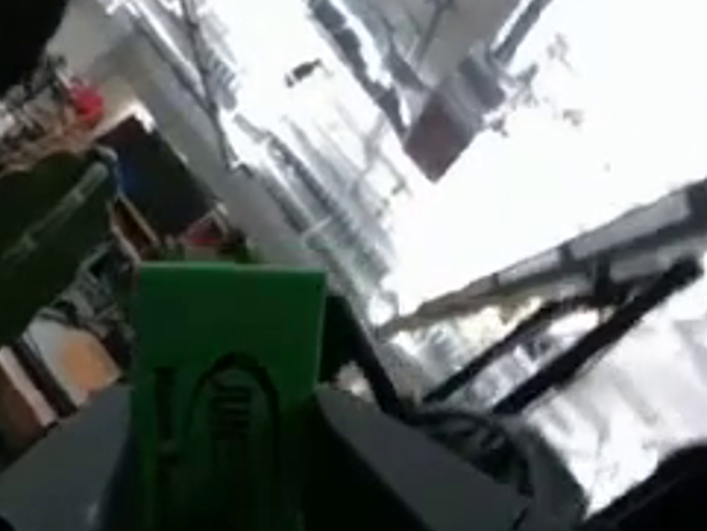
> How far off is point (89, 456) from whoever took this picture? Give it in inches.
3.2
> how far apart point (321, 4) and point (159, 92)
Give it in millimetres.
1090
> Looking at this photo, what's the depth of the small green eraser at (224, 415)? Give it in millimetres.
101
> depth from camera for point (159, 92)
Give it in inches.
217.0
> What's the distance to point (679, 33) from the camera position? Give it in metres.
3.287
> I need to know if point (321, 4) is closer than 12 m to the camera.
Yes
